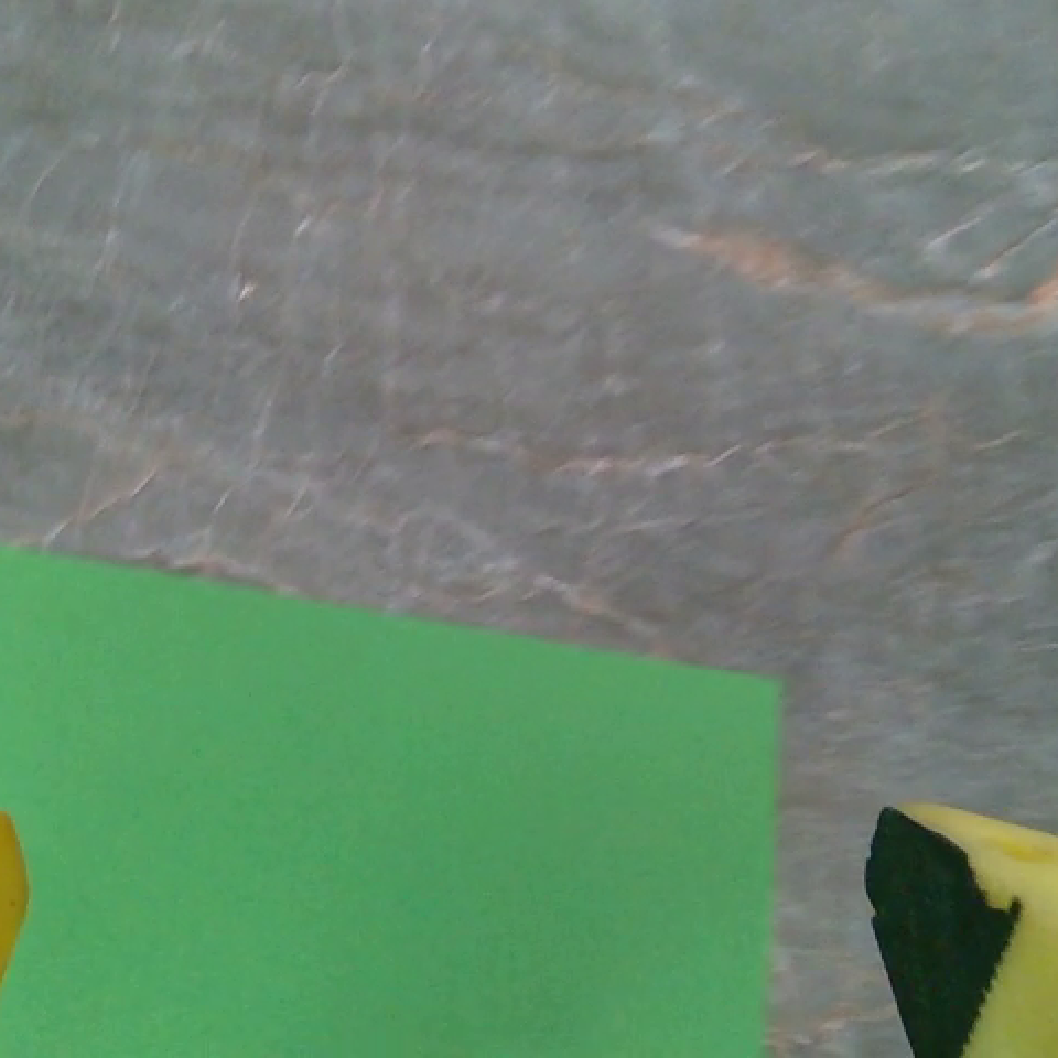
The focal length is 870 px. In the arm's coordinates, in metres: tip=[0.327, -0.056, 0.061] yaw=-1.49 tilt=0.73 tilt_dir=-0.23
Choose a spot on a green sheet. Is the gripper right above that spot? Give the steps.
Green sheet: at (329, 832)
Spot straight below the gripper: (361, 816)
Gap right in the image ≈ -0.005 m
Gap up in the image ≈ -0.003 m
Image right, in the arm's axes = (cos(yaw), sin(yaw)) = (cos(-1.49), sin(-1.49)) = (0.081, -0.997)
Image up, in the arm's axes = (-sin(yaw), cos(yaw)) = (0.997, 0.081)
Move = gap right × image right + gap up × image up = -0.005 × (0.081, -0.997) + (-0.003) × (0.997, 0.081) = (-0.003, 0.005) m
Target = tip + move = (0.327, -0.056) + (-0.003, 0.005) = (0.324, -0.051) m
Length of the move = √((-0.003)² + 0.005²) = 0.006 m
Lined up (within 0.02 m)? 0.006 < 0.02, so yes
